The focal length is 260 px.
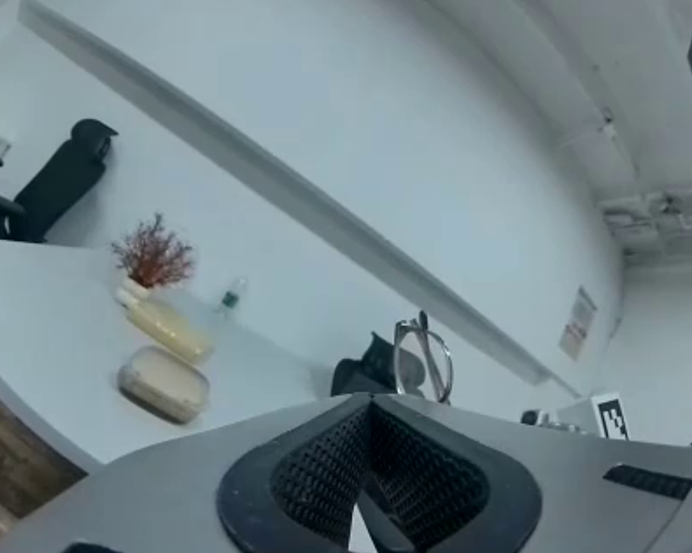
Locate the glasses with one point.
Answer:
[423, 359]

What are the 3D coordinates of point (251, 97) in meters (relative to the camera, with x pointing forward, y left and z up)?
(1.025, 0.436, 0.805)

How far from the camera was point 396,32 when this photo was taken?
1.181 metres

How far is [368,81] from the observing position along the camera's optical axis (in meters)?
1.159

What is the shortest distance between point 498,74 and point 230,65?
1.699 m

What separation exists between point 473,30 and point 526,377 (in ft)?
8.510

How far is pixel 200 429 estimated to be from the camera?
432 millimetres

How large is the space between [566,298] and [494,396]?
0.928 metres

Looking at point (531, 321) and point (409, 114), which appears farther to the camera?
point (531, 321)

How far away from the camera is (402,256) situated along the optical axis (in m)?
1.282

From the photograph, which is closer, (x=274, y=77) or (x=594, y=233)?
(x=274, y=77)

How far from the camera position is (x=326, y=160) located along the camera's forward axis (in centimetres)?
113.2

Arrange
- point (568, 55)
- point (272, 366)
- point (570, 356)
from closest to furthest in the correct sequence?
point (272, 366) → point (568, 55) → point (570, 356)

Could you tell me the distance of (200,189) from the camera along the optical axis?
112.9 cm

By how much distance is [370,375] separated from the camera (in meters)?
1.033

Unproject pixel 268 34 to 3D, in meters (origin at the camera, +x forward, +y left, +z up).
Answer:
(1.014, 0.403, 1.202)

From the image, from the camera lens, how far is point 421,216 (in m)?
1.266

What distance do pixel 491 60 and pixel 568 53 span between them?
0.541 meters
